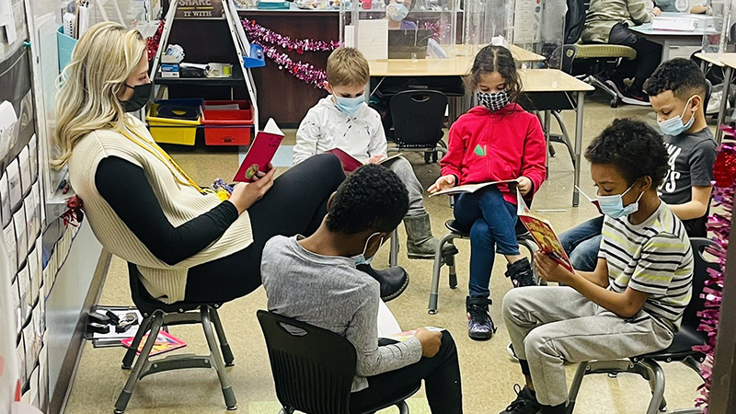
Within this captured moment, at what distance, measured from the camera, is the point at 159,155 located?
265 centimetres

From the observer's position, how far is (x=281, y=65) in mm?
6188

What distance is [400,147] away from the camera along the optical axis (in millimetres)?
4566

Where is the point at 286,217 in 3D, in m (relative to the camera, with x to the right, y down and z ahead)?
(-0.26, 0.03, 2.74)

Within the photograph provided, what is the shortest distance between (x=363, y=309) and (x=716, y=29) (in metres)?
5.71

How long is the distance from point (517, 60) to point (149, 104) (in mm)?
2491

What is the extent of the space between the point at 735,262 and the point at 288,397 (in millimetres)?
1358

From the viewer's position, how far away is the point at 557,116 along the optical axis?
17.1 feet

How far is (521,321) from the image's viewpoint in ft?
8.10

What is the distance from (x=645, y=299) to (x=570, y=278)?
197mm

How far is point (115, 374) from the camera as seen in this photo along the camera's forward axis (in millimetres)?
2910

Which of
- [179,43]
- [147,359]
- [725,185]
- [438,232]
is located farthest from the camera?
[179,43]

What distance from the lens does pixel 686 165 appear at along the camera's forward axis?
2961 millimetres

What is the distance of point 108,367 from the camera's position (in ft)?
9.71

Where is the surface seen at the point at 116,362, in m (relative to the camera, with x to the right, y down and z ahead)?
(-0.88, 0.54, 3.00)

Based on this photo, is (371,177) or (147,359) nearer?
(371,177)

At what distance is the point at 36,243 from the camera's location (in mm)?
2078

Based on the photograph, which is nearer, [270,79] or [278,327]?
[278,327]

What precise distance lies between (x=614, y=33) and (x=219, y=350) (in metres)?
5.78

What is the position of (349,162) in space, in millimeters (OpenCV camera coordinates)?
(-73, -174, 3328)

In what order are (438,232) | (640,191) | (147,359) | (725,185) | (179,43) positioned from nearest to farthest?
(725,185), (640,191), (147,359), (438,232), (179,43)

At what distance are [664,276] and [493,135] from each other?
51.5 inches

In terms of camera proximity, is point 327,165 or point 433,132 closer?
point 327,165
